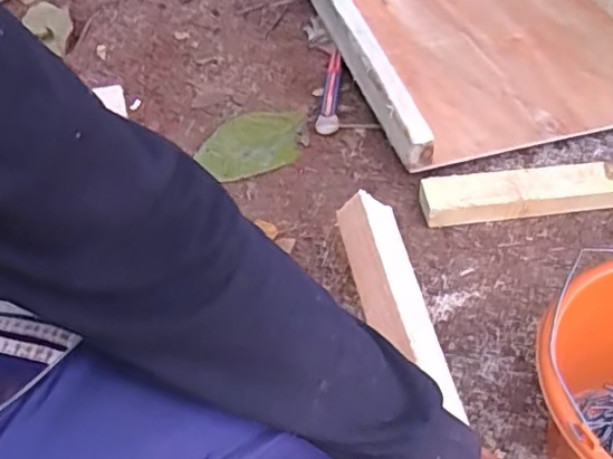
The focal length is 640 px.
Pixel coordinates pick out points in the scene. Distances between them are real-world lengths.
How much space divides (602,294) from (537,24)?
601 millimetres

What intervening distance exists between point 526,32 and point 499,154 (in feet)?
0.925

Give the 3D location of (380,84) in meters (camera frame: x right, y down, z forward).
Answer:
(0.104, -0.192, 0.884)

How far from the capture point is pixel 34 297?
1.054 ft

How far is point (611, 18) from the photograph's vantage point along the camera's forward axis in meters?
1.037

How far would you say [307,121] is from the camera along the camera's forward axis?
97.3cm

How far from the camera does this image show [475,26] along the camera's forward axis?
1052 mm

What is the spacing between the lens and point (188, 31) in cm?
115.5

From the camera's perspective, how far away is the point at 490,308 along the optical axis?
29.14 inches

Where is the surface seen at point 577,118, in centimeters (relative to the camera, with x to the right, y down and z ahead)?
(39.0, -15.6, 90.7)

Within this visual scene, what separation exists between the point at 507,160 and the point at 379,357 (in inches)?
23.84

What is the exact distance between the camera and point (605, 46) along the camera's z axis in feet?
3.300

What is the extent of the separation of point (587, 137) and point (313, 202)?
1.336 feet

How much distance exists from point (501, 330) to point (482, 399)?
0.301ft

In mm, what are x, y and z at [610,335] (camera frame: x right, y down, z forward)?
(317, 110, 636)

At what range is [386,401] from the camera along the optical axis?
37.5 cm

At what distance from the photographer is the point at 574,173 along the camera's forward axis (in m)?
0.835
